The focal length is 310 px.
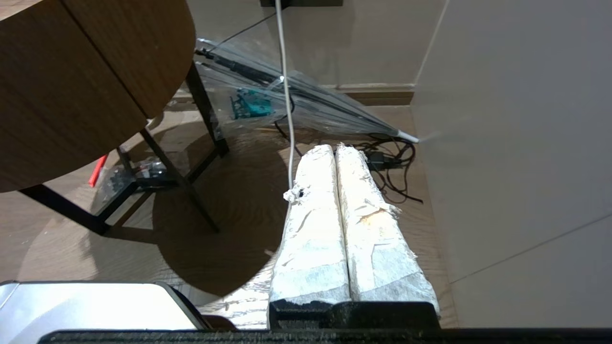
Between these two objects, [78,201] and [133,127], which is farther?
[78,201]

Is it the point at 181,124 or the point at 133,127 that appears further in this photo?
the point at 181,124

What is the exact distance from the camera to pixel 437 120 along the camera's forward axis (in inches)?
27.90

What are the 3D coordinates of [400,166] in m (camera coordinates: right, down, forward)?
(0.246, -0.023, 0.809)

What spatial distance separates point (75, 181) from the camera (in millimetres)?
805

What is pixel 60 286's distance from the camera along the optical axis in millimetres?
443

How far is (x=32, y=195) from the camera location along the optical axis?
1.792ft

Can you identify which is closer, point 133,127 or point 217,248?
point 133,127

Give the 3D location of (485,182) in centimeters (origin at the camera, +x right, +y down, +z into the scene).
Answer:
(30.2, 1.3, 51.6)

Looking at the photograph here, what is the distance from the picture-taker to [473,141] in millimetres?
551

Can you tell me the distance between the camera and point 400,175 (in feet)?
2.618

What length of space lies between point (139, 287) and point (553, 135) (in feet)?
1.897

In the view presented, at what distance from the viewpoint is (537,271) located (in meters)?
0.401

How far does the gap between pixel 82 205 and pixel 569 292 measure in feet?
3.179

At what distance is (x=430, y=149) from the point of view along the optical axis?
0.760m

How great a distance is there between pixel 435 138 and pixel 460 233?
0.760 feet

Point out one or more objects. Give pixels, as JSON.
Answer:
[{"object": "folded clear umbrella", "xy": [306, 101]}]

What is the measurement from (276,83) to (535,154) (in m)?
0.544
